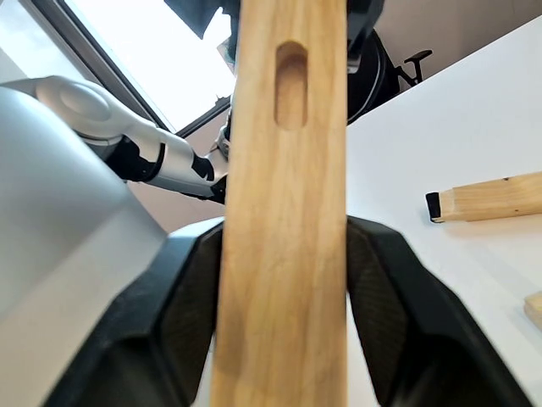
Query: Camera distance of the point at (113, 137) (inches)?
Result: 11.7 in
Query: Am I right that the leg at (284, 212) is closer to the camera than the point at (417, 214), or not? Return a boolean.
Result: True
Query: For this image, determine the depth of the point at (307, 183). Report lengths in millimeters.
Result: 85 mm
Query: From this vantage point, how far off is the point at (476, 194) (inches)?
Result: 10.5 in
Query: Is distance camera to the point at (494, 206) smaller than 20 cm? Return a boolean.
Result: False
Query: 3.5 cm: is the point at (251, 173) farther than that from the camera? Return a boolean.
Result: True
